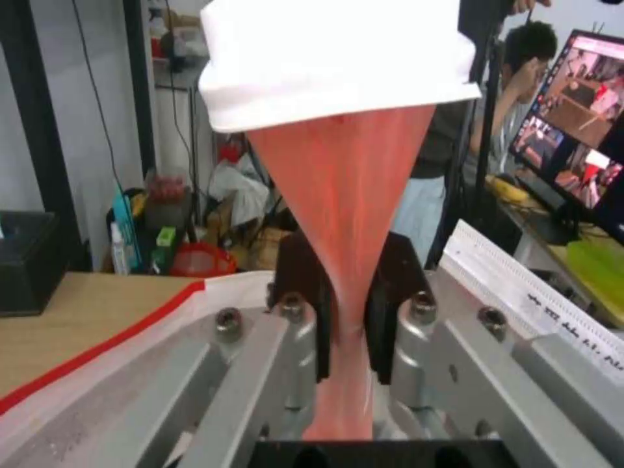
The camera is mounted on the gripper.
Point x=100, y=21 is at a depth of 0.87 m.
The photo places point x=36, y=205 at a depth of 0.73 m.
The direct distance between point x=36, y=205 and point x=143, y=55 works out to 0.52 m.
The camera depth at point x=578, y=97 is 1.03 m.
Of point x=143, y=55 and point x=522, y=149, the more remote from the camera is point x=522, y=149.
